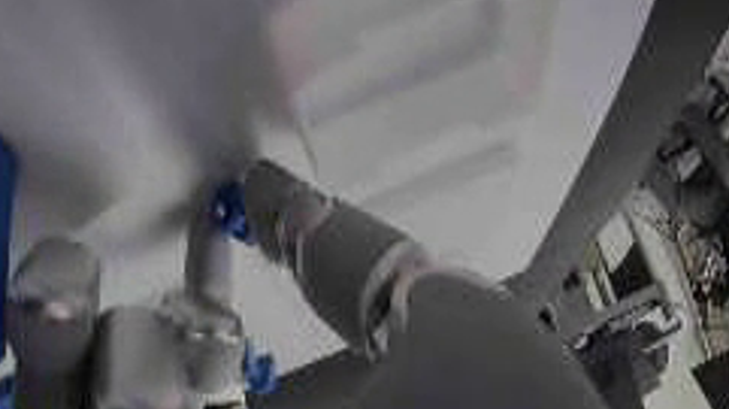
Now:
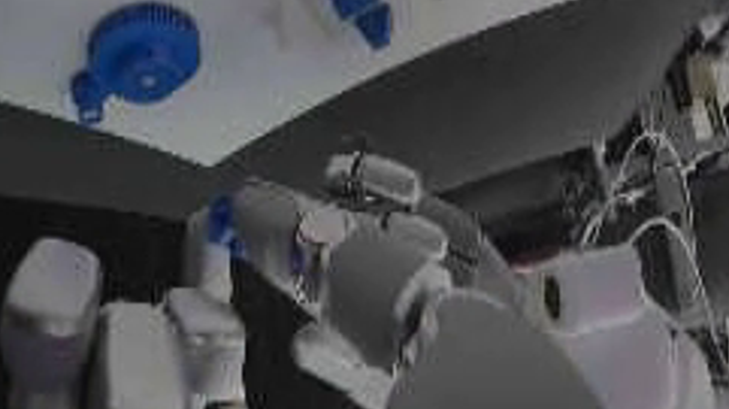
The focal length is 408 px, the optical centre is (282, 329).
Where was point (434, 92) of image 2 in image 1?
[324, 380]
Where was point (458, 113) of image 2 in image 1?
[349, 386]
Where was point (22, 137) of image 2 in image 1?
out of view
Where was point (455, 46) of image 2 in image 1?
[339, 355]
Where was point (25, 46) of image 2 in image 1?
out of view
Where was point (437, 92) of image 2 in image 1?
[327, 379]
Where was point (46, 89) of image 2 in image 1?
out of view
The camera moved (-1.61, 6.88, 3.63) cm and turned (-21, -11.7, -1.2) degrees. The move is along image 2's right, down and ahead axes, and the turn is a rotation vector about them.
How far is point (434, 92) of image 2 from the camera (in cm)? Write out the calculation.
In image 1: (324, 380)
Lens distortion: too large to triangulate
Estimated depth ~ 32.1 cm
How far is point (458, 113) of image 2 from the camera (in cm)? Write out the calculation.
In image 1: (349, 386)
Lens distortion: too large to triangulate
Estimated depth ~ 36.7 cm
